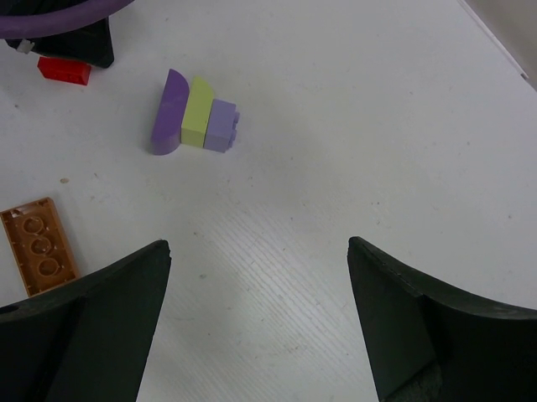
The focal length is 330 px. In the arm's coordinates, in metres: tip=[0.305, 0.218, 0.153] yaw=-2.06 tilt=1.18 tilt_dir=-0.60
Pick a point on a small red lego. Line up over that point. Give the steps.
Small red lego: at (71, 71)
Going straight down, the gripper lands at: (221, 271)
Offset right in the image ≈ -0.126 m
Offset up in the image ≈ 0.152 m
Image right, in the arm's axes = (cos(yaw), sin(yaw)) = (cos(-2.06), sin(-2.06)) = (-0.470, -0.883)
Image up, in the arm's axes = (-sin(yaw), cos(yaw)) = (0.883, -0.470)
Move = offset right * image right + offset up * image up = -0.126 * (-0.470, -0.883) + 0.152 * (0.883, -0.470) = (0.193, 0.040) m
Goal = tip + move = (0.305, 0.218) + (0.193, 0.040) = (0.498, 0.258) m
Length of the move = sqrt(0.193^2 + 0.040^2) = 0.197 m
Lined up before moving (within 0.02 m)? 0.197 >= 0.02, so no
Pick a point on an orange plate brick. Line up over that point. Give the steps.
Orange plate brick: at (32, 225)
Going straight down, the gripper lands at: (221, 271)
Offset right in the image ≈ -0.137 m
Offset up in the image ≈ 0.029 m
Image right, in the arm's axes = (cos(yaw), sin(yaw)) = (cos(-2.06), sin(-2.06)) = (-0.470, -0.883)
Image up, in the arm's axes = (-sin(yaw), cos(yaw)) = (0.883, -0.470)
Move = offset right * image right + offset up * image up = -0.137 * (-0.470, -0.883) + 0.029 * (0.883, -0.470) = (0.090, 0.107) m
Goal = tip + move = (0.305, 0.218) + (0.090, 0.107) = (0.395, 0.325) m
Length of the move = sqrt(0.090^2 + 0.107^2) = 0.140 m
Lined up before moving (within 0.02 m)? 0.140 >= 0.02, so no
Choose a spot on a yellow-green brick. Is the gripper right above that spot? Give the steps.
Yellow-green brick: at (200, 98)
Going straight down, the gripper lands at: (221, 271)
Offset right in the image ≈ -0.026 m
Offset up in the image ≈ 0.132 m
Image right, in the arm's axes = (cos(yaw), sin(yaw)) = (cos(-2.06), sin(-2.06)) = (-0.470, -0.883)
Image up, in the arm's axes = (-sin(yaw), cos(yaw)) = (0.883, -0.470)
Move = offset right * image right + offset up * image up = -0.026 * (-0.470, -0.883) + 0.132 * (0.883, -0.470) = (0.129, -0.039) m
Goal = tip + move = (0.305, 0.218) + (0.129, -0.039) = (0.434, 0.179) m
Length of the move = sqrt(0.129^2 + (-0.039)^2) = 0.135 m
Lined up (within 0.02 m)? 0.135 >= 0.02, so no
